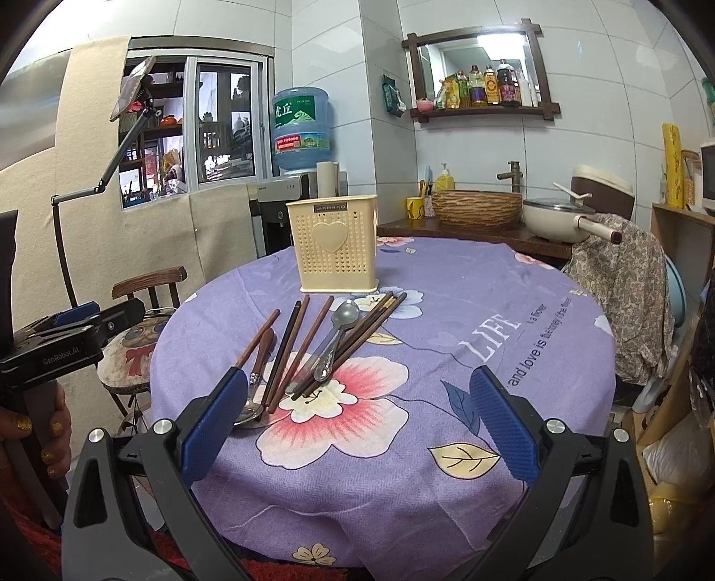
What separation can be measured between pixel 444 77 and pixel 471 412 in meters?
1.477

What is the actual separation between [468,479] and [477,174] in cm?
136.5

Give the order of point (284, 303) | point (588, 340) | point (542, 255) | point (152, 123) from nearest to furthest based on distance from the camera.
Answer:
point (588, 340), point (284, 303), point (542, 255), point (152, 123)

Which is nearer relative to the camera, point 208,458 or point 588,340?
point 208,458

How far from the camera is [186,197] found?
945 mm

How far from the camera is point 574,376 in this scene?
0.201 m

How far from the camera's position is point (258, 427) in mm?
195

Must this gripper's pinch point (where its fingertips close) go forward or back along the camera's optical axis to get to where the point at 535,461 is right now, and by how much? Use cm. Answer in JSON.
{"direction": "back", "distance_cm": 7.5}

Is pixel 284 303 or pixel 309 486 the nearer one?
pixel 309 486

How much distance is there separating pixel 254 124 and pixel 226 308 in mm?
1141

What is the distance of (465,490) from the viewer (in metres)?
0.130

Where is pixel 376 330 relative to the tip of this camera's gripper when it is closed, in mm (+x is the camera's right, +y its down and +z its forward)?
(23, 16, 209)

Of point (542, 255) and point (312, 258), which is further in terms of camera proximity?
point (542, 255)

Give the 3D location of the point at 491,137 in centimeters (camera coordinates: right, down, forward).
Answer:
(65.4, -73.3, 107.4)

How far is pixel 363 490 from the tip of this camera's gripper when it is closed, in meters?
0.091

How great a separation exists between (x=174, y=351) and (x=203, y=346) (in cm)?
4.4

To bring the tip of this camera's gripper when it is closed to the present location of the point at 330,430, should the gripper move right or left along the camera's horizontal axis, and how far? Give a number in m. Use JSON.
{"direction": "left", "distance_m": 0.022}

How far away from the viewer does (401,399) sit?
0.705 ft

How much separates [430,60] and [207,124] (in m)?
1.206

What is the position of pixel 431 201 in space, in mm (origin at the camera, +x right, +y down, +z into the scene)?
(360, -423, 1266)

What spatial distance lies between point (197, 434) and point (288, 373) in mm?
206

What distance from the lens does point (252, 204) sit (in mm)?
1212

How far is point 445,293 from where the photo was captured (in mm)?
419

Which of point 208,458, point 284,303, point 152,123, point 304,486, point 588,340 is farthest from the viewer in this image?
point 152,123

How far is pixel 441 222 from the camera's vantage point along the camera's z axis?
105.1 centimetres

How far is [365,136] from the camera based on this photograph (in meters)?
1.070

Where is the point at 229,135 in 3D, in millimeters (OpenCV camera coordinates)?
(-642, -770, 1119)
